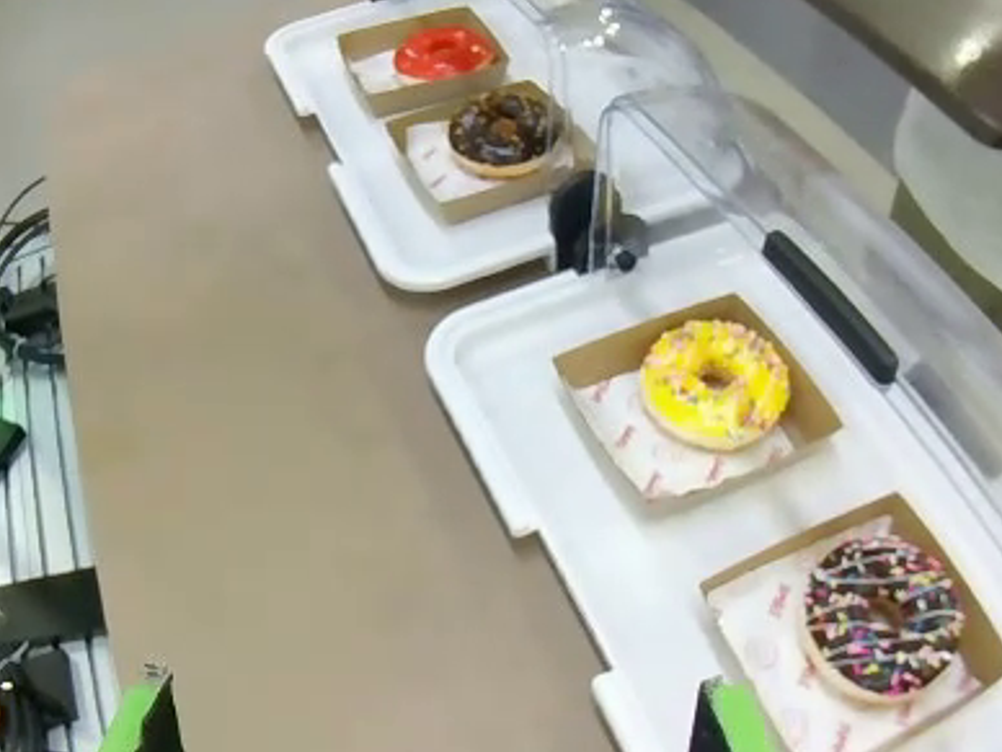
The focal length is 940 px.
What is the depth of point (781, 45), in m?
2.43
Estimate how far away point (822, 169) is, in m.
0.46
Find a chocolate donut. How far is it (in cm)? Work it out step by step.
Position in the image: (504, 130)
Endpoints: (450, 134), (548, 134)
Size in pixels = 548 - 450 = 98 px
Physical size ~ 8.3 cm
Depth = focal length * physical size / size in pixels = 940 * 8.3 / 98 = 79.6 cm
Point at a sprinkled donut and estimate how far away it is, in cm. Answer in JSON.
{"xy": [884, 605], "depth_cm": 45.1}
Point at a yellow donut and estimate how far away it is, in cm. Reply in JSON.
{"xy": [711, 381], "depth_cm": 57.6}
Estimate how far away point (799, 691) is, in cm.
46.6
